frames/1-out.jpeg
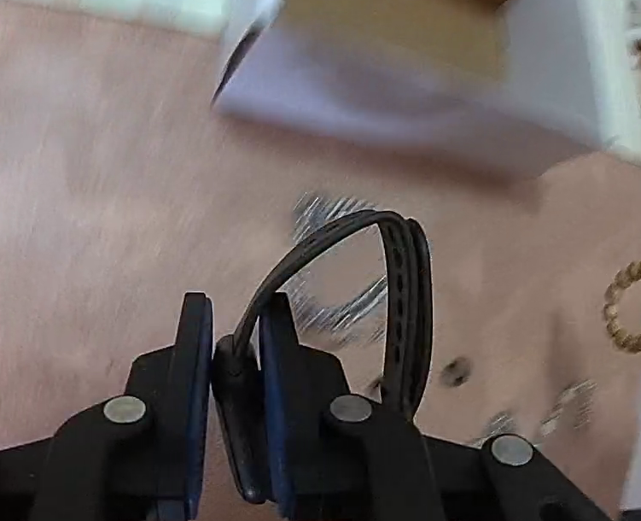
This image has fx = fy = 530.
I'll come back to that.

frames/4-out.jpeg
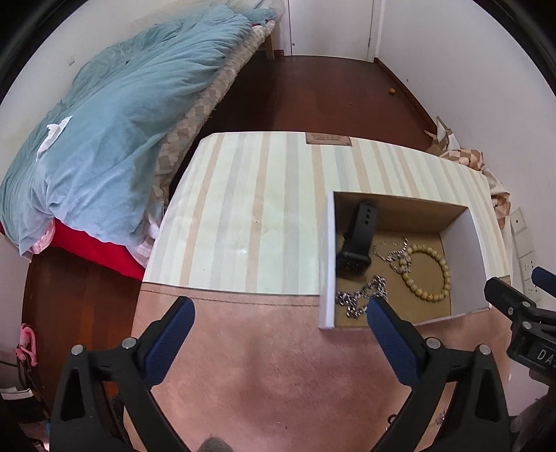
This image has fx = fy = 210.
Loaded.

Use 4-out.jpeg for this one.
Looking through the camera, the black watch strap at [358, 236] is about 7 in away.
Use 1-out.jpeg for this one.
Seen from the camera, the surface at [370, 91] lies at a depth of 9 in.
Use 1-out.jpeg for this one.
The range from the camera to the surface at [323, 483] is 3 in.
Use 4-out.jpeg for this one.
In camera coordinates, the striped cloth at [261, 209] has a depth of 11 in.
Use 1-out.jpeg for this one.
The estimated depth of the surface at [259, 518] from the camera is 9 in.
